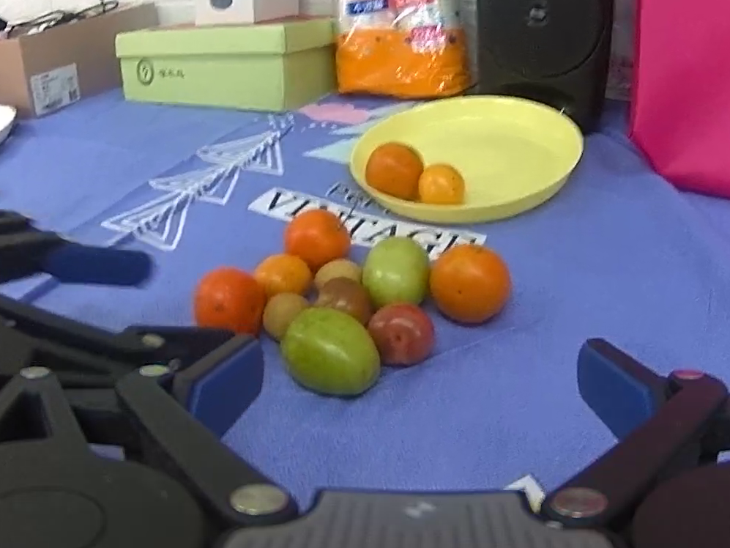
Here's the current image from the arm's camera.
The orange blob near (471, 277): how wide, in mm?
My estimate is 42 mm.
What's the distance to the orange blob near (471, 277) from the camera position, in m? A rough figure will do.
I'd say 0.27 m.
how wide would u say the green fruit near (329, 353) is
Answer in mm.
I'd say 47 mm.
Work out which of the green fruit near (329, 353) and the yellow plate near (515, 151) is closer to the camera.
The green fruit.
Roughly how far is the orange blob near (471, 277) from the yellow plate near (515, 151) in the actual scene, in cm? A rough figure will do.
Around 21 cm.
